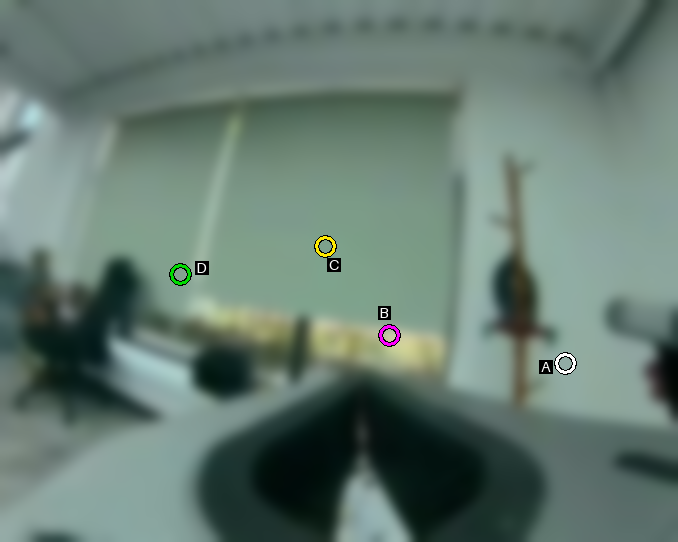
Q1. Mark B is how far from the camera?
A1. 1.74 m

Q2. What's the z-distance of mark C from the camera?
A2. 1.73 m

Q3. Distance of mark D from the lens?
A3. 1.95 m

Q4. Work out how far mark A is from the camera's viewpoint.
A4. 1.20 m

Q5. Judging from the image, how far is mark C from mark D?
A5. 1.11 m

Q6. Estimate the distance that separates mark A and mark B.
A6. 0.99 m

